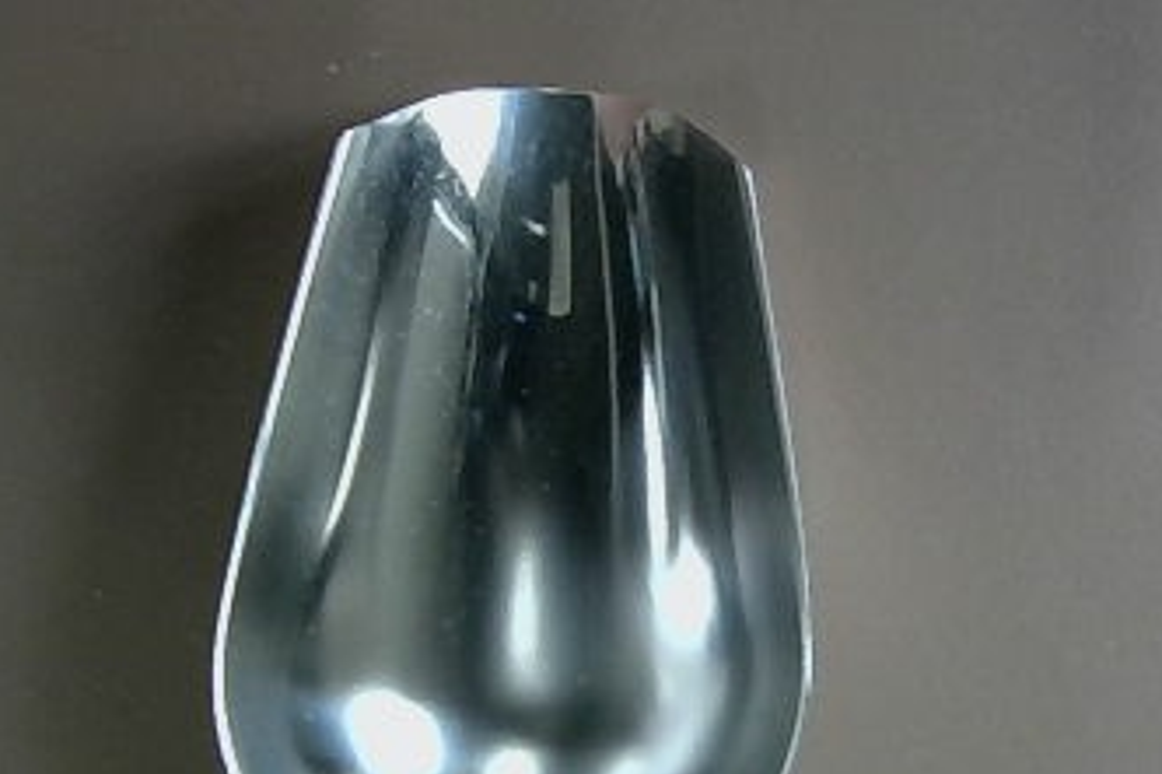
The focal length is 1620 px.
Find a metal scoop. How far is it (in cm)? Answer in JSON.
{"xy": [516, 632], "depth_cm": 28.4}
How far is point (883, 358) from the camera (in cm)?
29.7
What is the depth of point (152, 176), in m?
0.29
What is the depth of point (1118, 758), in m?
0.31
